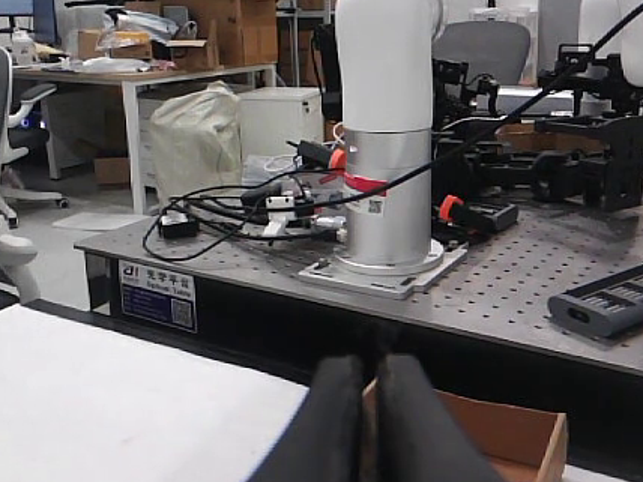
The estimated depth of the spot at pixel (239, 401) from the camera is 26.5 inches.
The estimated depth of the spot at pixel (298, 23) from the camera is 201.2 inches.
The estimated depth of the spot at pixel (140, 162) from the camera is 150.1 inches.
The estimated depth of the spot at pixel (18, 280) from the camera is 68.2 inches.
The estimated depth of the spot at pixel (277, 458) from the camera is 3.4 inches.
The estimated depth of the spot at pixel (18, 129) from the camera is 161.9 inches.
